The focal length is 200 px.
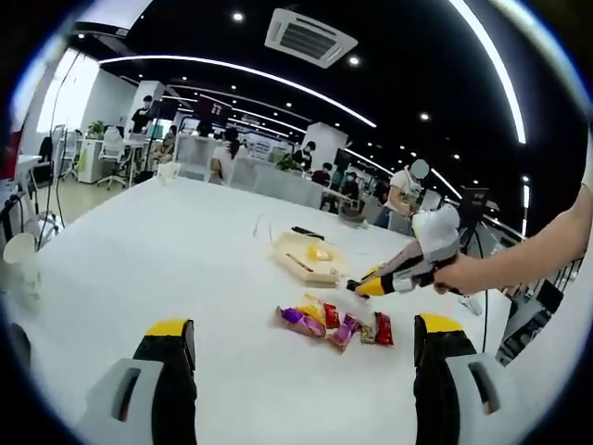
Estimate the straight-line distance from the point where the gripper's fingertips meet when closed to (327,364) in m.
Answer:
0.164

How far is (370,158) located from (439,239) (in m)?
5.557

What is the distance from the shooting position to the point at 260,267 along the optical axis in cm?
40.0

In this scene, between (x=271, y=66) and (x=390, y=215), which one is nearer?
(x=390, y=215)

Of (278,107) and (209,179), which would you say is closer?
(209,179)

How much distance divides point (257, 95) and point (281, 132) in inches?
53.95

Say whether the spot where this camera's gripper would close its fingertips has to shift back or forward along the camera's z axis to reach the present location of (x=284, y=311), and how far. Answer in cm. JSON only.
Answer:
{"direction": "forward", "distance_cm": 14.6}

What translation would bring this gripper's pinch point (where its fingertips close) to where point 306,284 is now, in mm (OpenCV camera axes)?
(13, 65, 272)

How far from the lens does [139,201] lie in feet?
1.495

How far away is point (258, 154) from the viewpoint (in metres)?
5.517

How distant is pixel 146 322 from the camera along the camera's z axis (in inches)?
6.58

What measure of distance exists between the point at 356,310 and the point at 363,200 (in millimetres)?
4805

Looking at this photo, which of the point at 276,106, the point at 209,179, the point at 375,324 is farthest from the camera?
the point at 276,106

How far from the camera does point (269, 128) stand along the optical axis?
5377 millimetres

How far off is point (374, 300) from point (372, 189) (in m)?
5.142

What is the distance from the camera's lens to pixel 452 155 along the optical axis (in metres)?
3.552

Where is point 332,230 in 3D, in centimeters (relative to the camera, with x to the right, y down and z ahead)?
(13.8, 0.9, 87.0)

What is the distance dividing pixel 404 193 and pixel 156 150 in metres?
4.181

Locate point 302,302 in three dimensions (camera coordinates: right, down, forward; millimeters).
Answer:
(2, 132, 333)

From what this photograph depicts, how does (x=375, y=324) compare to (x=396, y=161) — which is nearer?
(x=375, y=324)

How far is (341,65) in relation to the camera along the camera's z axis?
7.710 feet

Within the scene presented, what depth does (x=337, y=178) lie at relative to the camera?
413.2 cm

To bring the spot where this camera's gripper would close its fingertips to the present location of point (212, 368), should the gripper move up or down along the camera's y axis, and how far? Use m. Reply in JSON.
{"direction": "down", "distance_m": 0.103}

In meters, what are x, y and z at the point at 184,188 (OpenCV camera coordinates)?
(-0.511, -0.175, 0.742)

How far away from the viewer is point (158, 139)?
2.615m

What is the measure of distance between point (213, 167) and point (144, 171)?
6.533 ft

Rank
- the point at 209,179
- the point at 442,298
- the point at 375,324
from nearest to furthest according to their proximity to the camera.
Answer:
the point at 375,324 → the point at 442,298 → the point at 209,179
